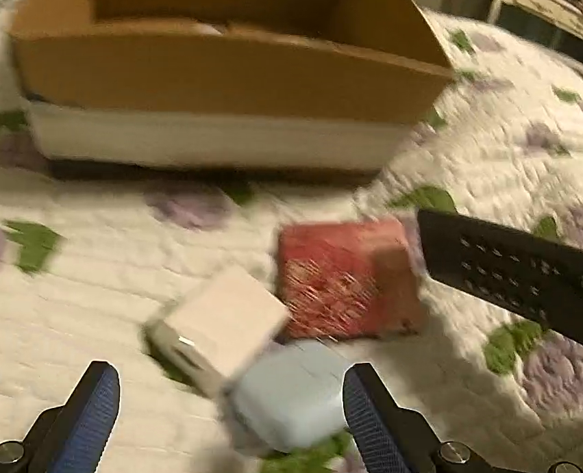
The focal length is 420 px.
farther item, point (162,386) vs point (321,200): point (321,200)
point (101,135) depth value: 7.5 inches
depth diff point (466,405) - point (15,352): 1.5 inches
deeper object, point (464,327) vs point (188,48): point (464,327)
line length point (162,386) to point (101,135): 4.9 inches
